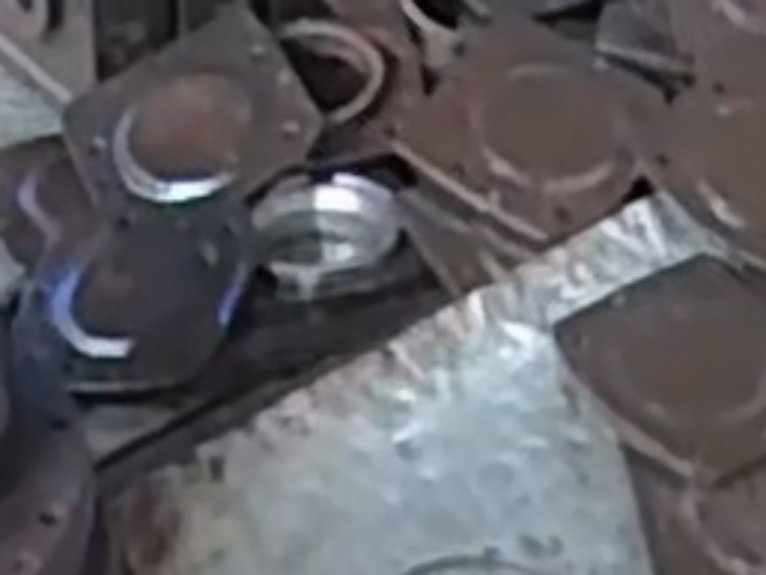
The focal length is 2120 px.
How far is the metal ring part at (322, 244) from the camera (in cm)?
130.7
